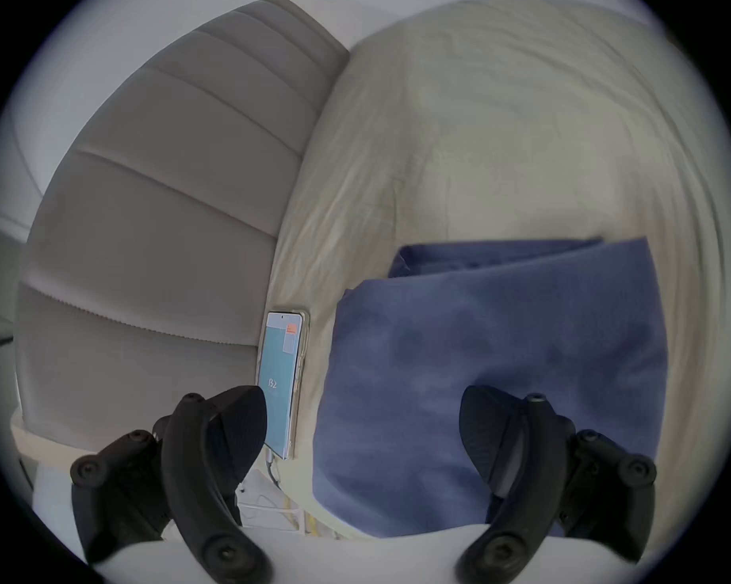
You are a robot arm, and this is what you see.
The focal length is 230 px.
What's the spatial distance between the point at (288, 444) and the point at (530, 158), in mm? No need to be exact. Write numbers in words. three hundred fifty-seven millimetres
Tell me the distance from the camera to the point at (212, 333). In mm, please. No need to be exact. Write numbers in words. two hundred twenty-nine millimetres
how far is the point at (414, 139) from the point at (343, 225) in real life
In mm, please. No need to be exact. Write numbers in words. one hundred twenty-six millimetres
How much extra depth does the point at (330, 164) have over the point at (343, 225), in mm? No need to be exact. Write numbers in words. fifty-one millimetres
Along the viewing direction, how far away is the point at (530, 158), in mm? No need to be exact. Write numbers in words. one hundred thirty-one millimetres
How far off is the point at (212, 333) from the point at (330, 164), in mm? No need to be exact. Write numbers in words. two hundred seventy-five millimetres
